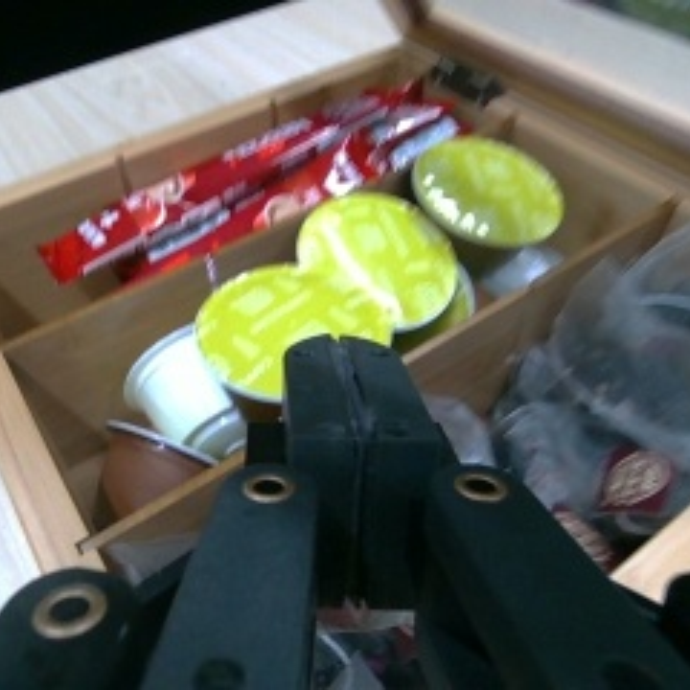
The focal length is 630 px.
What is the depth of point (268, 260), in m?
0.210
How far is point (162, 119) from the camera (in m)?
0.405
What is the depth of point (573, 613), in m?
0.054
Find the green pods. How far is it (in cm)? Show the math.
Position in the image: (349, 260)
Endpoints: (314, 210), (452, 299)
Apparent size = √((452 - 314)² + (299 - 210)²) = 164 px
Physical size ≈ 5.4 cm
Depth = focal length · physical size / apparent size = 630 · 5.4 / 164 = 20.7 cm
